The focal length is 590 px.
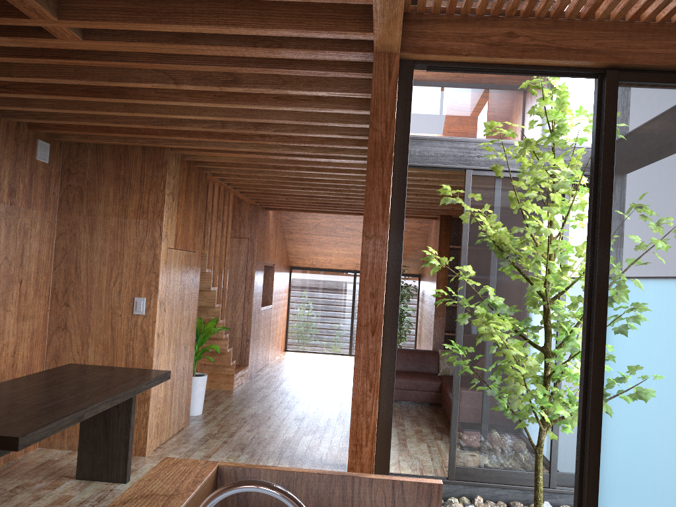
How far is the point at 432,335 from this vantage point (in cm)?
773

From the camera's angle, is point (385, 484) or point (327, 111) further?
point (327, 111)

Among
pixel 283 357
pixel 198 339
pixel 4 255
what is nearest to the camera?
pixel 4 255

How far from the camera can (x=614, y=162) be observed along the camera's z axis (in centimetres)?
223

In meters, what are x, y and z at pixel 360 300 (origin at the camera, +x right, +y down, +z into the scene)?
(0.05, 0.16, 2.22)

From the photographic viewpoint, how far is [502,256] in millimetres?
3272

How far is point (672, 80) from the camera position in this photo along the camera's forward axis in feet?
7.28

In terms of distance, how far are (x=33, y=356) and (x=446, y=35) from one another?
3680 mm

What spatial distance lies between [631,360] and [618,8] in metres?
1.30

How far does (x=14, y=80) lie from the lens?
2919 mm

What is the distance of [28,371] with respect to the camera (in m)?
4.20

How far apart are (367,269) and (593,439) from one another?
3.45 feet

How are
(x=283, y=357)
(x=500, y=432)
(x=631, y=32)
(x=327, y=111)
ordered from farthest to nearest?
(x=283, y=357), (x=500, y=432), (x=327, y=111), (x=631, y=32)

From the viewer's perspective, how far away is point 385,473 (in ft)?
7.38

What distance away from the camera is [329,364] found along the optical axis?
9.48 meters

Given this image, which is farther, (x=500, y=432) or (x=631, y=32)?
(x=500, y=432)

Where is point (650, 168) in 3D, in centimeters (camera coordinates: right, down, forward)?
(115, -34, 222)

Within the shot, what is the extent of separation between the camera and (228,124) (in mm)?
3659

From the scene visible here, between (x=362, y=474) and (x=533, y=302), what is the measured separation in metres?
2.07

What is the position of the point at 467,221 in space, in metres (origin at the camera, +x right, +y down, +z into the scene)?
(0.70, -0.21, 3.43)

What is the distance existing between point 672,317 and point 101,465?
11.2 feet

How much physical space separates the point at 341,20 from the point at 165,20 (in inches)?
25.2
